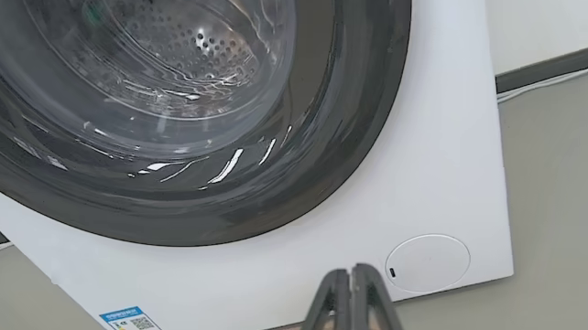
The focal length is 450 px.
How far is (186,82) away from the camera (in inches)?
21.44

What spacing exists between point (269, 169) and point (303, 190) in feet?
0.148

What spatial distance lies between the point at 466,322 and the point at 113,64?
55.9 centimetres

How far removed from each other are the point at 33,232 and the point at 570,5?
1.189 metres

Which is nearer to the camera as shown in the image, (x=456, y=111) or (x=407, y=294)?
(x=456, y=111)

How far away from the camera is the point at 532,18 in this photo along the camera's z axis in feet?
3.576

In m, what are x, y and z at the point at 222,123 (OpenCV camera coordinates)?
(-0.080, -0.044, 0.533)

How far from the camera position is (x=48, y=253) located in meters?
0.642

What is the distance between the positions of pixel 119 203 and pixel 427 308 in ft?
1.485

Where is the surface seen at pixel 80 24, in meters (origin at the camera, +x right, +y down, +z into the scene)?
(-0.222, -0.143, 0.525)

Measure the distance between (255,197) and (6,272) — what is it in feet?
3.808

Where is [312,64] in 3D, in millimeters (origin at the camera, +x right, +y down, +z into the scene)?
(19, -96, 464)

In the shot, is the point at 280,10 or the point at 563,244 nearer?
the point at 280,10

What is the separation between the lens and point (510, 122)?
100.6cm

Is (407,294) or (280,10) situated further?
(407,294)

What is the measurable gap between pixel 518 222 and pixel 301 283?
1.275 feet

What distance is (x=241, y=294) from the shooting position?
2.188 feet

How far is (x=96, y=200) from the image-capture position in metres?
0.553

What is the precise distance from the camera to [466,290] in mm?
656

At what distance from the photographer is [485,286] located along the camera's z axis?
648 mm

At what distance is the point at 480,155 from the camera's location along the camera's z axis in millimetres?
522
